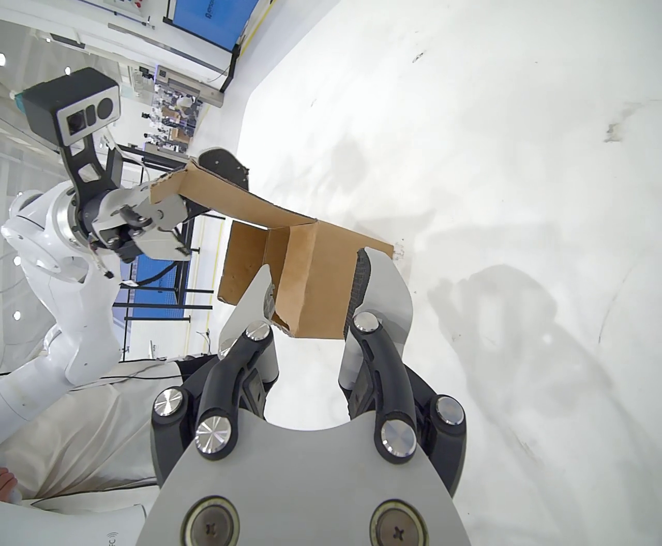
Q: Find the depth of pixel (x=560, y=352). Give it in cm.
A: around 10.6 cm
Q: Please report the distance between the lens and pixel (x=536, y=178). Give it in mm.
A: around 121 mm
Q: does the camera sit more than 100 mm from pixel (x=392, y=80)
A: yes
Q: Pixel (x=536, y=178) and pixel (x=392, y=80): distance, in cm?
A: around 16.2 cm
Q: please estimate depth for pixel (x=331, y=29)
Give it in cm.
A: around 31.2 cm
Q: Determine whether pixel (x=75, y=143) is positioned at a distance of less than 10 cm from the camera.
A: no
